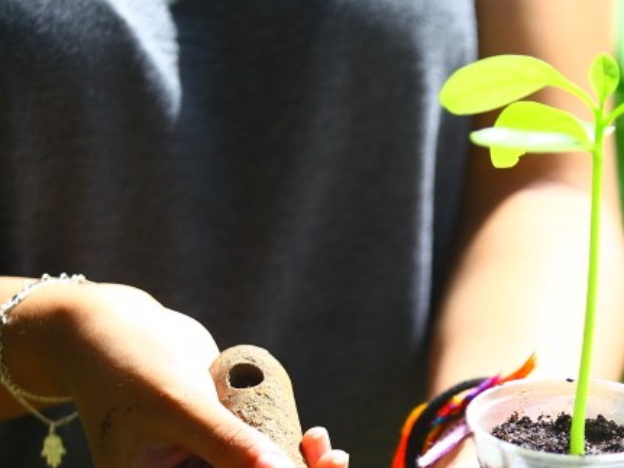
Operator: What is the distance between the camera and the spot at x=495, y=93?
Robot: approximately 66.9 cm
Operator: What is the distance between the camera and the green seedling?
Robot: approximately 66.9 cm
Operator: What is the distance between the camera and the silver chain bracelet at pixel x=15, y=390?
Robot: approximately 71.6 cm
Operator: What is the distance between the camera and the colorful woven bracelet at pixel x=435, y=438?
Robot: approximately 73.9 cm
